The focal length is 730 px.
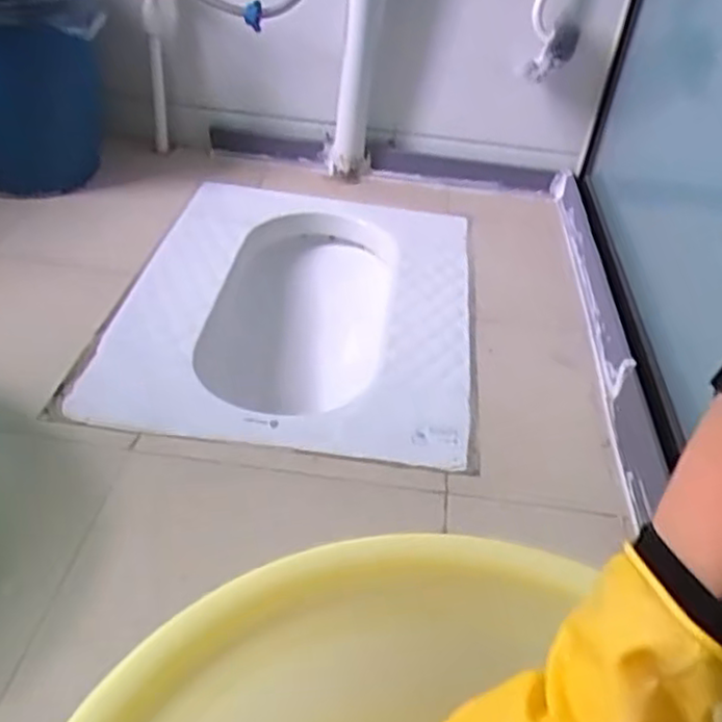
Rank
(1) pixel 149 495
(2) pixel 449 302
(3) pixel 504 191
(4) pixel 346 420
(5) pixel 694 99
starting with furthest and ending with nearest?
(3) pixel 504 191
(5) pixel 694 99
(2) pixel 449 302
(4) pixel 346 420
(1) pixel 149 495

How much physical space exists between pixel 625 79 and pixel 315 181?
0.510 m

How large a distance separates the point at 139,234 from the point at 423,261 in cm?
44.7

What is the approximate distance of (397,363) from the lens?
833 millimetres

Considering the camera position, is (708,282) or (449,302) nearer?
(449,302)

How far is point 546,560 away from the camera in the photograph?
0.431 meters

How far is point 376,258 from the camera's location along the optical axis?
44.93 inches

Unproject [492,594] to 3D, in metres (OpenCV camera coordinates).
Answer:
(0.078, 0.138, 0.433)

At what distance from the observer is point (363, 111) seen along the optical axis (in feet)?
3.847

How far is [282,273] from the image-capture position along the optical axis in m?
1.072

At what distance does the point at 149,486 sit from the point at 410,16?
32.06 inches

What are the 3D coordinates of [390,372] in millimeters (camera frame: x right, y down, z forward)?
(33, 13, 814)

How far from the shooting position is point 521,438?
0.748 m

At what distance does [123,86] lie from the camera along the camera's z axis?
1.193 metres

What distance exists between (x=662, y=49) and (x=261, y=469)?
816mm

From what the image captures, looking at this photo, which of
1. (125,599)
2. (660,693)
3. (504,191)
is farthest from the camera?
(504,191)

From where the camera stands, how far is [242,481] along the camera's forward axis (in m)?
0.679

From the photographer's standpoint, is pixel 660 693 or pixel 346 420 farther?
pixel 346 420

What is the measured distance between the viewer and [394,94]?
1.193 meters

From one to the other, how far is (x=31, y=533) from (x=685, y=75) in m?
1.013

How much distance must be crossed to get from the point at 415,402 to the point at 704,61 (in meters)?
0.670

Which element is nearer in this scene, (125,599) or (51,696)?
(51,696)

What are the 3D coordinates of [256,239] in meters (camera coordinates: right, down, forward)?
(-0.150, -0.174, 1.057)
